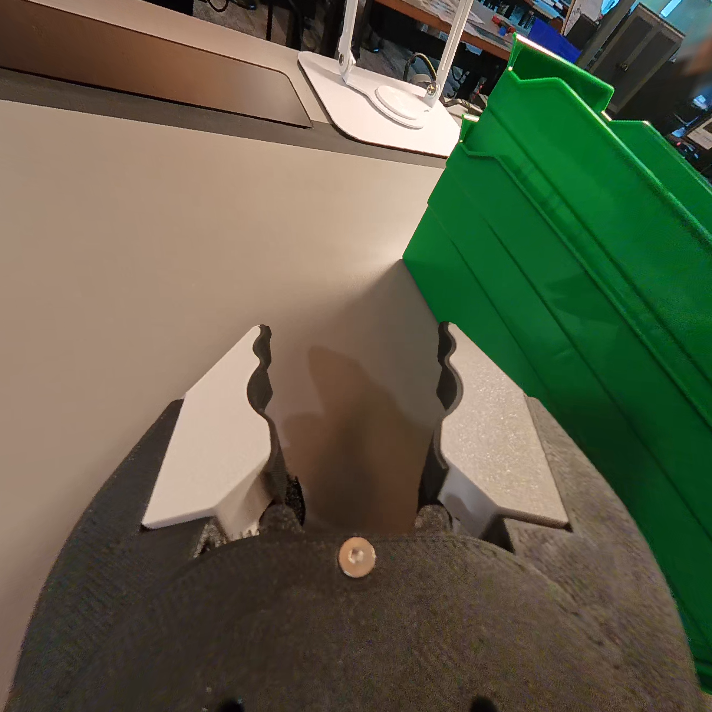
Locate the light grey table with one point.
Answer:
[193, 231]

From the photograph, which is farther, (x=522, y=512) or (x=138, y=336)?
(x=138, y=336)

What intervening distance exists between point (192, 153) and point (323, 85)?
216 mm

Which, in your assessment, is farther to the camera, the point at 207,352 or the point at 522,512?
the point at 207,352

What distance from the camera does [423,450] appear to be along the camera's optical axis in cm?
17.7

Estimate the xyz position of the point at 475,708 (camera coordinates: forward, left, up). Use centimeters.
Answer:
(4.1, -1.6, -4.8)

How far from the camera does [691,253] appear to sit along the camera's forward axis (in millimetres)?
108

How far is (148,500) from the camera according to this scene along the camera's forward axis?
6.3cm

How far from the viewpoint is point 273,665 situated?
4.0 centimetres

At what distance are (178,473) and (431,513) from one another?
5.6 cm

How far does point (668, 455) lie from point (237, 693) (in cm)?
17.0

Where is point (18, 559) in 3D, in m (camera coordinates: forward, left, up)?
(0.102, 0.115, -0.069)

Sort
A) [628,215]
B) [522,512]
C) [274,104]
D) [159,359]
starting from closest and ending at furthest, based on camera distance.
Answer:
[522,512] → [628,215] → [159,359] → [274,104]

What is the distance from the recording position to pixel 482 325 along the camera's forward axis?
7.51 inches

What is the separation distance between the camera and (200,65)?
0.275 metres

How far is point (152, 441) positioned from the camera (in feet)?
0.248

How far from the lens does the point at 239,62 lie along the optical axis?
0.989ft

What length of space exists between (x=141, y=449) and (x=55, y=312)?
0.119 meters
